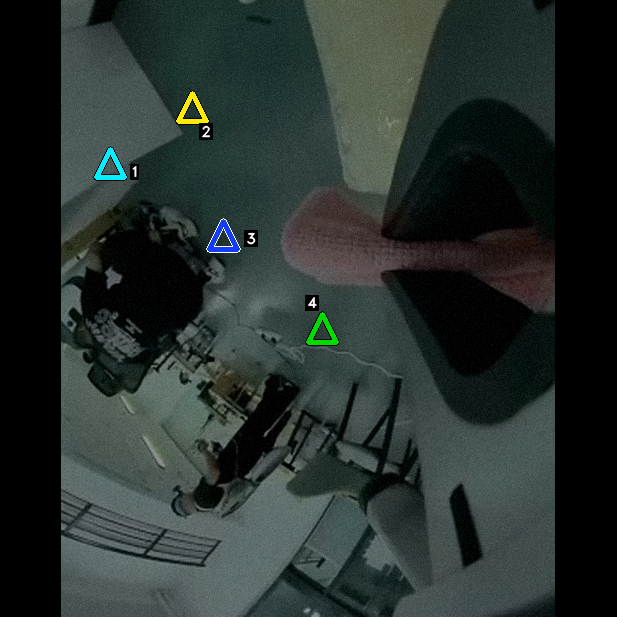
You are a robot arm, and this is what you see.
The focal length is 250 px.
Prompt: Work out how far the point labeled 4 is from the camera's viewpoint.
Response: That's 1393 millimeters.

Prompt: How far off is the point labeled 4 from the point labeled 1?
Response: Just about 1221 millimeters.

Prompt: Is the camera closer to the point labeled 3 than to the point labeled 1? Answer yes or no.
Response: No

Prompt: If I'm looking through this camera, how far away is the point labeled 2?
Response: Estimated at 620 millimeters.

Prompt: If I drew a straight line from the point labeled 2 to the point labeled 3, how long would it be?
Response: About 626 millimeters apart.

